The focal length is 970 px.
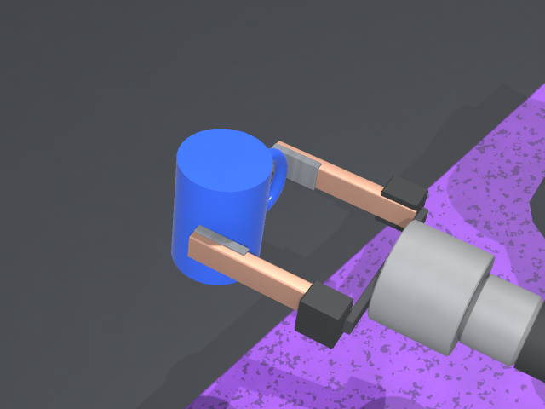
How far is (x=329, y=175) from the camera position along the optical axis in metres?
0.708

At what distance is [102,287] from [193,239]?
1077 mm

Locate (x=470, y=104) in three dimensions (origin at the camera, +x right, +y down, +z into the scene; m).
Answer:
(0.375, -0.189, 1.828)

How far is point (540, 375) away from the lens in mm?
612

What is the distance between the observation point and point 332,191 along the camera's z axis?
71.6 centimetres

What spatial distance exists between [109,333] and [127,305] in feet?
0.193

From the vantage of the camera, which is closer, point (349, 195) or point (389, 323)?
point (389, 323)

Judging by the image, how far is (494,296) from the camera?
61.6 cm

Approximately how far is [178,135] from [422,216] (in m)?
1.229

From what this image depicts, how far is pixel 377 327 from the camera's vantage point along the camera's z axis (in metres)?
0.810

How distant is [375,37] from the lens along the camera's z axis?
1.968 metres

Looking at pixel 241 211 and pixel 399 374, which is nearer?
pixel 241 211

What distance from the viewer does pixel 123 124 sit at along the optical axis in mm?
1912

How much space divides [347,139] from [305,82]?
0.573 ft

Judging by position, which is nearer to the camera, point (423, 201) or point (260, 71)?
point (423, 201)

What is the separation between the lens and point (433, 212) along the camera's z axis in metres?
0.872

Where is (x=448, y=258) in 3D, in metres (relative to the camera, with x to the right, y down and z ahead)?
(0.113, 0.035, 0.618)
